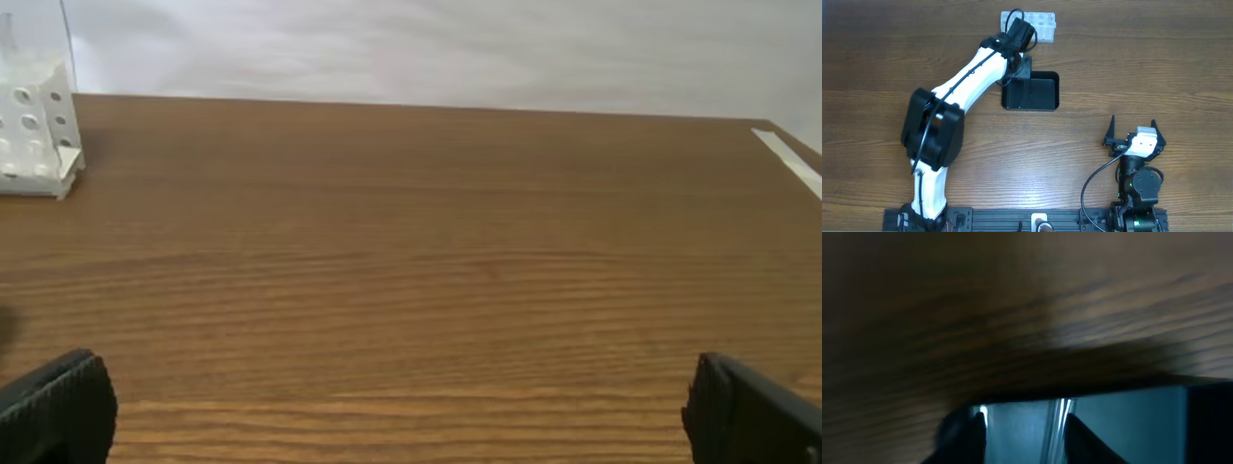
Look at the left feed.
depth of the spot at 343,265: 406 mm.
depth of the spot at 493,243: 447 mm.
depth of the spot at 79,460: 92 mm.
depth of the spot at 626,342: 375 mm.
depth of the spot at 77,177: 454 mm.
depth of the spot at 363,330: 357 mm.
